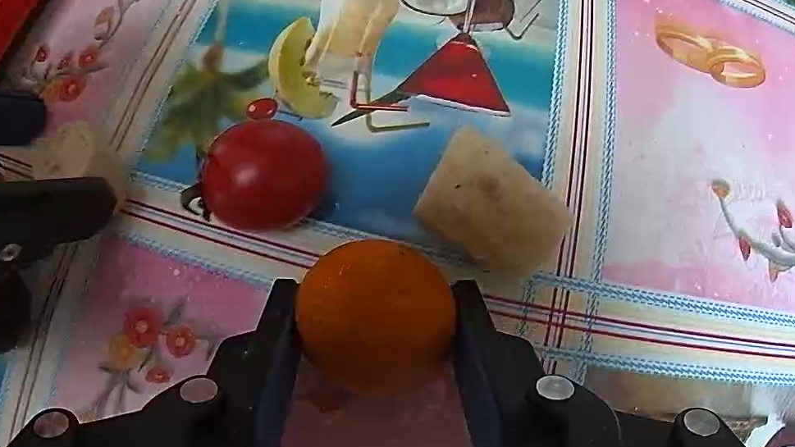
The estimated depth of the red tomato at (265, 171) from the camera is 12.1 centimeters.
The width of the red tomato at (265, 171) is 3.2 centimeters.
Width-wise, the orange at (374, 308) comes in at 3.4 centimeters.
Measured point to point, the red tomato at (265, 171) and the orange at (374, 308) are 4.4 centimeters apart.
